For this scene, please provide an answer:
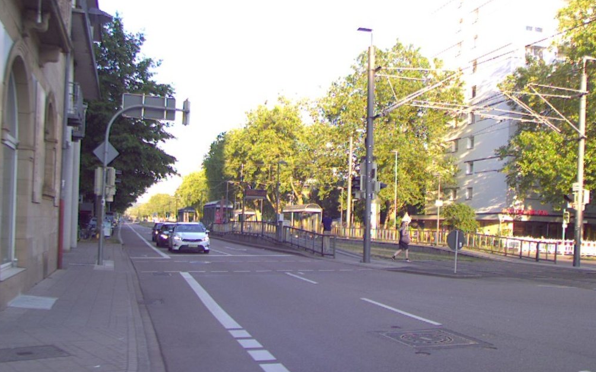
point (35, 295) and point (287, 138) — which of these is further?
point (287, 138)

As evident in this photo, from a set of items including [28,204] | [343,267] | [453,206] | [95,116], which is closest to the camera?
[28,204]

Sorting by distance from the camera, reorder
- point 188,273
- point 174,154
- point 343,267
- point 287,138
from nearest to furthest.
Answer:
point 188,273 → point 343,267 → point 174,154 → point 287,138

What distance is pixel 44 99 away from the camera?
11891mm

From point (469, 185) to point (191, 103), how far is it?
2049 inches

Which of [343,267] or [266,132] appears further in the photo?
[266,132]

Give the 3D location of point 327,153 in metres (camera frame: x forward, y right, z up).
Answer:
(70.44, 3.45, 3.60)

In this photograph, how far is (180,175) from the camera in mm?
39825

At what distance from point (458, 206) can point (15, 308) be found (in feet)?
174

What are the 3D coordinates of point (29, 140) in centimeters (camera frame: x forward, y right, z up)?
(1047, -481, 78)

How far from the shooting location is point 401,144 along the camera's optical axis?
208ft

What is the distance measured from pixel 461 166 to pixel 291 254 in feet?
154

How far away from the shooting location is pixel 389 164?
6349 centimetres

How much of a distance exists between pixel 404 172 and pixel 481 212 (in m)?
8.81

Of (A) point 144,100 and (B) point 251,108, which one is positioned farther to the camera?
(B) point 251,108

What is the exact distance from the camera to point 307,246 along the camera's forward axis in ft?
91.7

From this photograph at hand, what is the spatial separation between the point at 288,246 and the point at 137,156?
39.0 ft

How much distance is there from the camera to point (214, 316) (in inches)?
377

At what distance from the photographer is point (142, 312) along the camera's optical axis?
32.9ft

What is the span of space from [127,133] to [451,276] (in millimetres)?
24140

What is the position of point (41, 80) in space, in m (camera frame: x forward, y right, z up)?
(11.66, -5.10, 2.00)

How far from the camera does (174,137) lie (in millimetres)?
38878

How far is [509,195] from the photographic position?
60.1 metres
